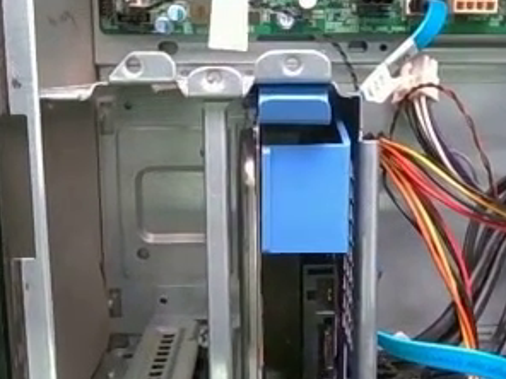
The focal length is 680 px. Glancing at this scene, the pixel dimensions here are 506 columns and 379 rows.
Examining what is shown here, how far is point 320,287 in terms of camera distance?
0.557 ft

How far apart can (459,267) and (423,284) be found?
0.067 m

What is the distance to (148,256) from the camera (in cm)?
32.6

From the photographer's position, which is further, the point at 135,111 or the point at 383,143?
the point at 135,111

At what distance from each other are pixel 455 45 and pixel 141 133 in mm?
150

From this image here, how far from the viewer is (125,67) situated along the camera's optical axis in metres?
0.154

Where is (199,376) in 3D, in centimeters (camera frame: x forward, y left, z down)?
(27.1, 2.1, 7.4)

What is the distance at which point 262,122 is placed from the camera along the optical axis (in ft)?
0.512

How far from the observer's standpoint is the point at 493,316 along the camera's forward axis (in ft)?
1.064

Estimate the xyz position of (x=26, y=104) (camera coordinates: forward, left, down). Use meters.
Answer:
(0.148, 0.049, -0.018)

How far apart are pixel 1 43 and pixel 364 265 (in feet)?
0.330

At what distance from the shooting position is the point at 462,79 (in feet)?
1.003

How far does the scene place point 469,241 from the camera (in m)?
0.272

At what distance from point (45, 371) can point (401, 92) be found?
19.6cm

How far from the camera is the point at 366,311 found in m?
0.175

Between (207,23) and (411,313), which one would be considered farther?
(411,313)

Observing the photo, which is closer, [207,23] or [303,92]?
[303,92]
